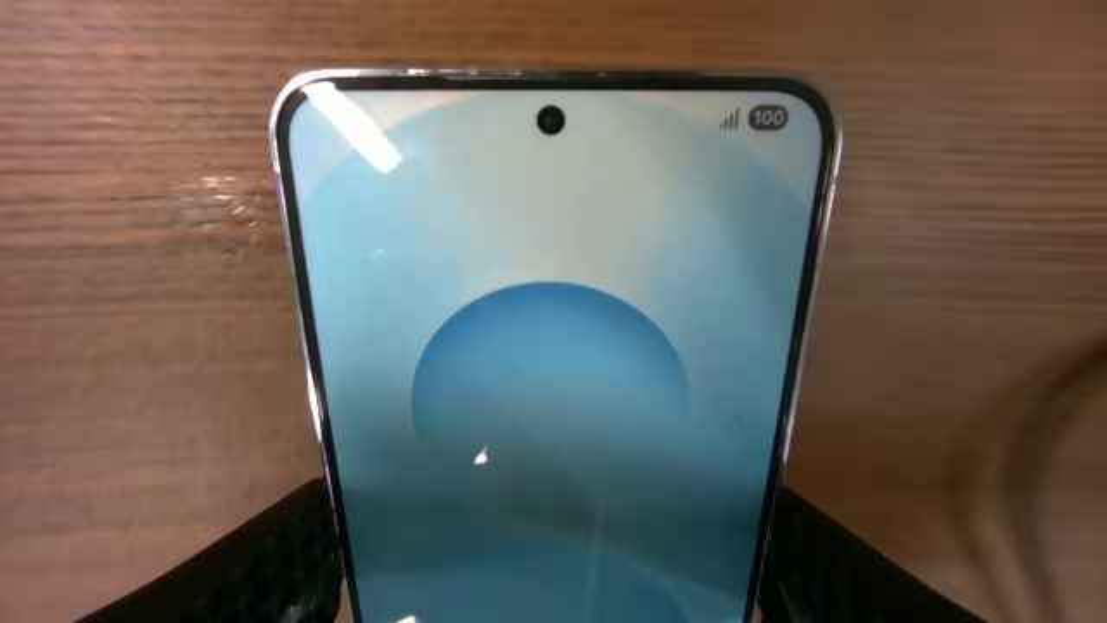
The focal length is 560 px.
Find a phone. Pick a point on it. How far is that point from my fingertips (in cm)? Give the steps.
Where the fingertips would meet: at (548, 512), depth ≈ 9.5 cm
Phone: at (556, 224), depth ≈ 7.8 cm
Forward = object depth - fingertip depth = 7.8 - 9.5 = -1.7 cm
Right of the fingertips ≈ 0.1 cm
Down from the fingertips ≈ -4.6 cm
Straight-line distance = √(forward² + right² + down²) = √((-1.7)² + 0.1² + (-4.6)²) = 4.9 cm
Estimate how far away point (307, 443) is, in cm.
14.4
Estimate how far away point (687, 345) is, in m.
0.08
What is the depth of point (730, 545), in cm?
9.3
